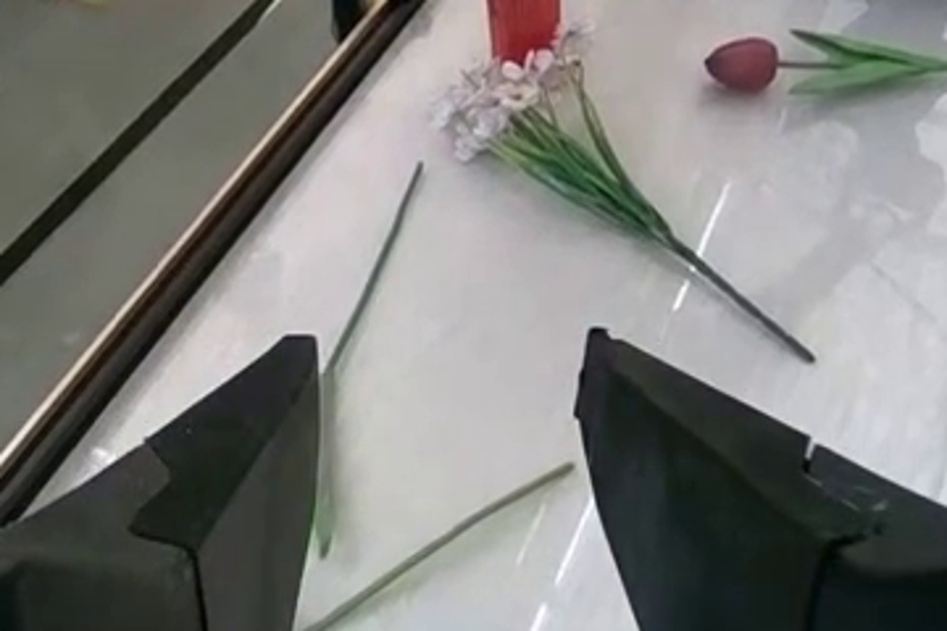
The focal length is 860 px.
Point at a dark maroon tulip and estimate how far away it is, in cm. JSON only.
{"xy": [745, 59], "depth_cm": 57.2}
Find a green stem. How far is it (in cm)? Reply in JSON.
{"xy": [343, 611], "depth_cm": 40.2}
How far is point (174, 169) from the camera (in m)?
1.919
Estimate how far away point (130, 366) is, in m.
0.517
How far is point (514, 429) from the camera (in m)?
0.450
